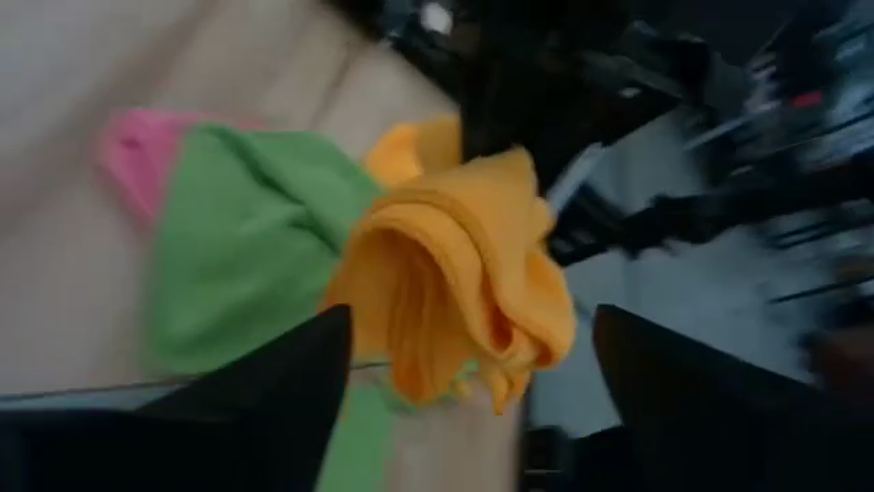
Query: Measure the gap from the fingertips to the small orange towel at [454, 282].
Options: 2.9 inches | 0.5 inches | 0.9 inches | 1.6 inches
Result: 0.9 inches
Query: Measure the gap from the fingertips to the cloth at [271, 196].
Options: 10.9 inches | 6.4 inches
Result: 10.9 inches
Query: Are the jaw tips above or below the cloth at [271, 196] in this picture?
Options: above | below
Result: below
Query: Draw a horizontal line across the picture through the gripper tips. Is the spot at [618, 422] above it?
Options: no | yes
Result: no
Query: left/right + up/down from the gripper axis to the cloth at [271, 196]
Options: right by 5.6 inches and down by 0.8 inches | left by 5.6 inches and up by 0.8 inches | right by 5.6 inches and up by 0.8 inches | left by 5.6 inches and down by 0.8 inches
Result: left by 5.6 inches and down by 0.8 inches
